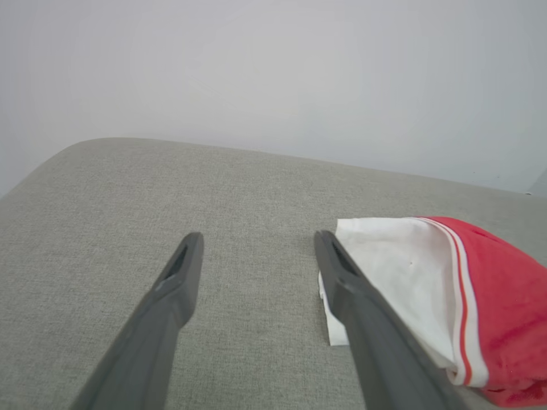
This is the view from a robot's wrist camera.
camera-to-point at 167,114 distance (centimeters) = 57
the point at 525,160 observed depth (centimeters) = 67
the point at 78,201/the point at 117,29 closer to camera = point at 78,201
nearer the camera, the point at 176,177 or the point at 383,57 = point at 176,177
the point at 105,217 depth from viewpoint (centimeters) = 29
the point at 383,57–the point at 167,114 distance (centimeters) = 44
